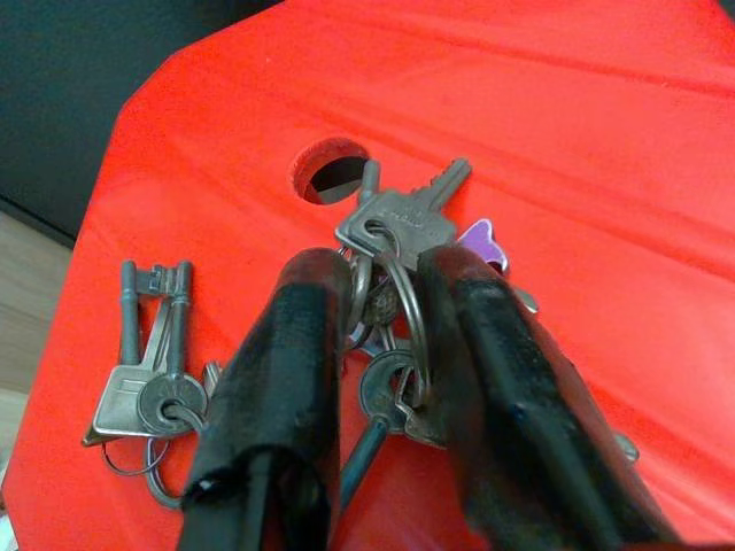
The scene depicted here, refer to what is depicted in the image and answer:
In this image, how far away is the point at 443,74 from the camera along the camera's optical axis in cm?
15.8

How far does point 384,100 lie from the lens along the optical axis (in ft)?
0.537

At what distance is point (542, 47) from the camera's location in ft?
0.477

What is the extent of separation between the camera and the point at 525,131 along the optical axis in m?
0.134

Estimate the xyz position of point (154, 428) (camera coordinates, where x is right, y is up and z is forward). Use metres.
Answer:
(-0.054, -0.039, 0.117)

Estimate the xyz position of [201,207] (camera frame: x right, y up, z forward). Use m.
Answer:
(-0.063, 0.025, 0.174)

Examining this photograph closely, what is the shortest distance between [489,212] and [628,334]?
4.5 cm

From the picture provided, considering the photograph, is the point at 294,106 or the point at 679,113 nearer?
the point at 679,113

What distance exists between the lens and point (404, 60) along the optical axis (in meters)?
0.170

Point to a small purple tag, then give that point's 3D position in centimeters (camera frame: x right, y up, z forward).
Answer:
[482,245], at (2.8, 0.7, 11.5)

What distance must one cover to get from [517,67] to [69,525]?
188 millimetres

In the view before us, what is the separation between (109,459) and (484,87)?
0.521 feet

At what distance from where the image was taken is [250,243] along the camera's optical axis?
0.154 metres

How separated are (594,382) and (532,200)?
4.9 cm

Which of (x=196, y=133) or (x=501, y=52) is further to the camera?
(x=196, y=133)

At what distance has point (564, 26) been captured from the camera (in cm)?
14.6

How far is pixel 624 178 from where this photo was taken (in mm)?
116

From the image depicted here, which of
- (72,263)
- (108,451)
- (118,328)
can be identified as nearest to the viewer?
(108,451)
